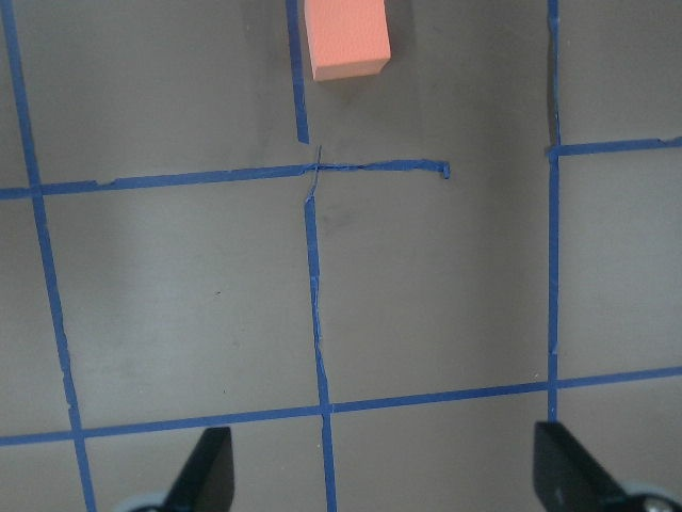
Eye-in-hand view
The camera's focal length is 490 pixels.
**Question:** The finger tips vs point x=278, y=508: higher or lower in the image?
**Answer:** higher

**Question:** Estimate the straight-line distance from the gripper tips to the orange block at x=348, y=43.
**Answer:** 32 centimeters

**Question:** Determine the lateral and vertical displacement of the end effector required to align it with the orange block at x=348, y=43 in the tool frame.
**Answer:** left 1 centimeter; up 20 centimeters

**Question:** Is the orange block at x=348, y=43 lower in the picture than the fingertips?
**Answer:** no

